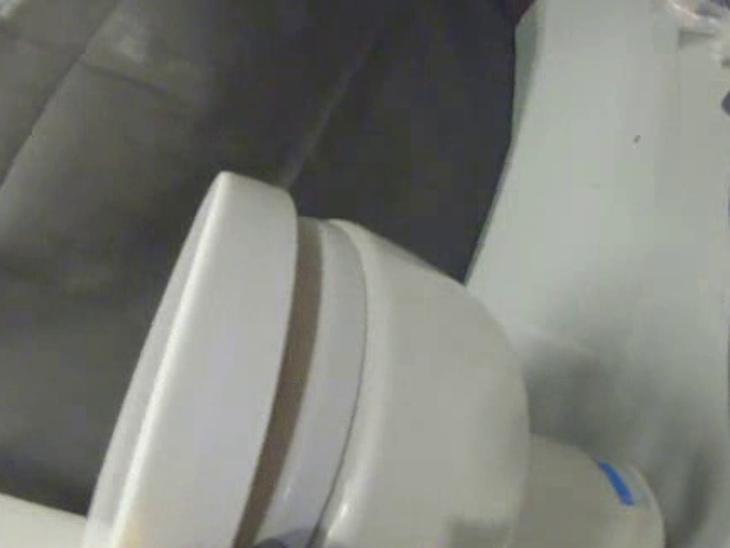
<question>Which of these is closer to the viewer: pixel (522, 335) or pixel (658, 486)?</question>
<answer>Pixel (658, 486)</answer>
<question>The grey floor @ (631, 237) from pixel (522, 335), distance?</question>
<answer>7.4 in</answer>
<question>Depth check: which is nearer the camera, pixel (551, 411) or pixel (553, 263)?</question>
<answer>Pixel (551, 411)</answer>
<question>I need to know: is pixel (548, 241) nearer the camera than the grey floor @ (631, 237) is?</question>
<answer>No</answer>
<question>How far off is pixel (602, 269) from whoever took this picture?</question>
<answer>23.7 in</answer>
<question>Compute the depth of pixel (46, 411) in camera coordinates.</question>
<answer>24.9 in</answer>
